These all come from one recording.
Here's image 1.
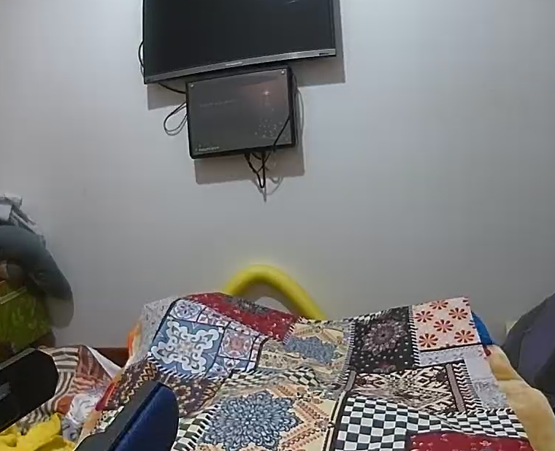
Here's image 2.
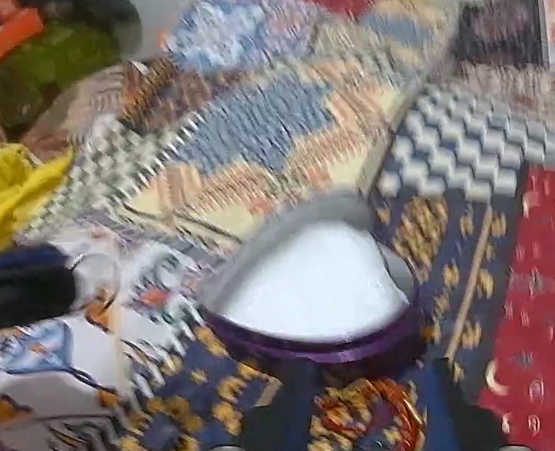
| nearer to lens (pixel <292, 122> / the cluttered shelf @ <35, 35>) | Pixel <292, 122> |
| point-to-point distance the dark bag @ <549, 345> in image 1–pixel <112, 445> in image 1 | 1.6 m |
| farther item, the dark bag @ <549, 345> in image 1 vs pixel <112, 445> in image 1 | The dark bag @ <549, 345> in image 1 |
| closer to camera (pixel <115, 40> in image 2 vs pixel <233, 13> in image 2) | Pixel <233, 13> in image 2 |
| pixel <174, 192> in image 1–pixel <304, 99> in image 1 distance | 0.6 m |
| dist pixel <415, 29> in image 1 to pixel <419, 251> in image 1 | 0.8 m |
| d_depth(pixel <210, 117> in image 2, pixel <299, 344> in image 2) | 0.2 m |
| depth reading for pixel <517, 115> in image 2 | 0.3 m |
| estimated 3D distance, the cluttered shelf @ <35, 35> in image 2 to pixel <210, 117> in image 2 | 1.4 m |
